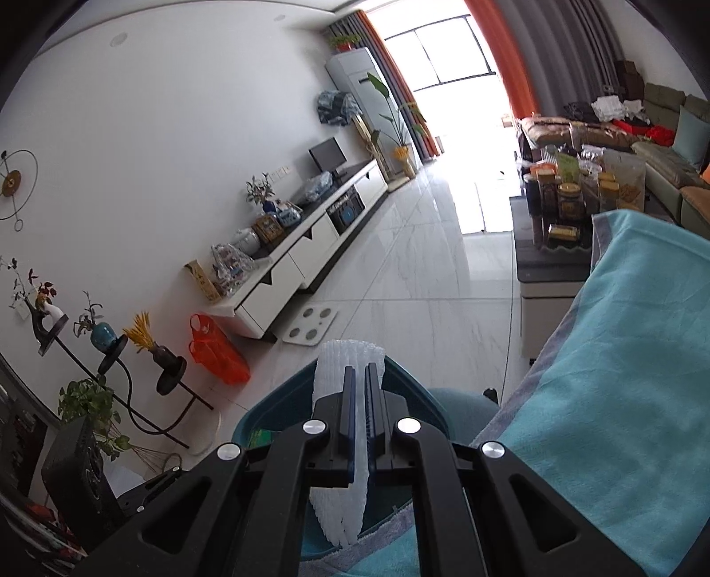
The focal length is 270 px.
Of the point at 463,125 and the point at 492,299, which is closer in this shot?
the point at 492,299

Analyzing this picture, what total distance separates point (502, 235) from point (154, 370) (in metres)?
2.19

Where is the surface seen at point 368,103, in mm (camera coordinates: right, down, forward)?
(108, -2240, 2393)

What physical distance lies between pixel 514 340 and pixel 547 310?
0.39 metres

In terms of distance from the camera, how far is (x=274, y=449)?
6.5cm

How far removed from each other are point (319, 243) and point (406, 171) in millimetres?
1619

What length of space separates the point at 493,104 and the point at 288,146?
2.52 meters

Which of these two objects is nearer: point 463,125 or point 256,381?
point 256,381

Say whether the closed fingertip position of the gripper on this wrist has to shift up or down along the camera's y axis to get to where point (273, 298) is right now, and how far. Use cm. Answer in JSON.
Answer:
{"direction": "up", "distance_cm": 9.1}

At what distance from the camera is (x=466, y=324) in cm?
108.6

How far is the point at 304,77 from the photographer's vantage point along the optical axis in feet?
6.78

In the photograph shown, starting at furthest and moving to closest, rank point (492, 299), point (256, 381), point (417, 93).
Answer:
point (417, 93), point (256, 381), point (492, 299)

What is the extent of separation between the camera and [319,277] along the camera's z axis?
1880 mm

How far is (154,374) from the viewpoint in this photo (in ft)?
4.03

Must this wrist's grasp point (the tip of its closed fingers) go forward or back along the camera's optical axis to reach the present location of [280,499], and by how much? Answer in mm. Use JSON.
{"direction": "back", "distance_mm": 80}

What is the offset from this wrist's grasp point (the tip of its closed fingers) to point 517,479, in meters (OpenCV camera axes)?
(0.040, 0.008, -0.078)

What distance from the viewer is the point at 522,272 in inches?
23.66

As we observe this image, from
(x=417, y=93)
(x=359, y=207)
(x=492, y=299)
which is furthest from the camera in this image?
(x=417, y=93)

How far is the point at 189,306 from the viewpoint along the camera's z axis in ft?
4.82

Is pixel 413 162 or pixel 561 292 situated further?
pixel 413 162

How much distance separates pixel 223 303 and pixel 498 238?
1.63 metres

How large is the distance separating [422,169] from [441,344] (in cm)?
256.7

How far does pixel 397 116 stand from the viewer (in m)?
2.54

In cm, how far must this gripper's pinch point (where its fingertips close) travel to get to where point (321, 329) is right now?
136.8

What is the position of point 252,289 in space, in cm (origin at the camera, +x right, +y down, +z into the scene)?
(-59.5, -10.1, 146.3)

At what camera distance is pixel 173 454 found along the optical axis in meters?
1.20

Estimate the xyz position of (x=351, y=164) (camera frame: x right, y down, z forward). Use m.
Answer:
(-0.070, -1.520, 2.636)
